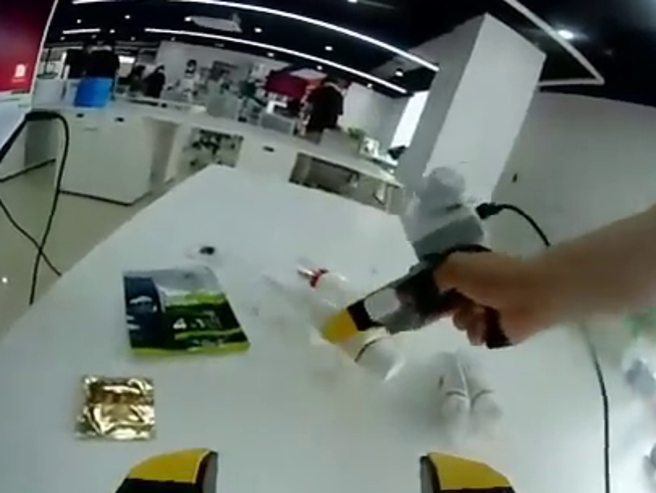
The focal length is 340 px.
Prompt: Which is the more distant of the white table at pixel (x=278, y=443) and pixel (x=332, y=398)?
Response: I think pixel (x=332, y=398).

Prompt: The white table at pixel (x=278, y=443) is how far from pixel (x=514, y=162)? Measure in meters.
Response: Looks like 3.885 meters.

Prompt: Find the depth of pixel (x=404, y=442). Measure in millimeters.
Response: 270 millimeters from the camera.

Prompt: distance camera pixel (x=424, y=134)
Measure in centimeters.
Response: I'd estimate 288.0 centimeters.

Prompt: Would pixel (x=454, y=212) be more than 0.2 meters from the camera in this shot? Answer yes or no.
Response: Yes

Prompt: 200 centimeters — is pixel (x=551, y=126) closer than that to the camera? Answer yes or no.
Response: No

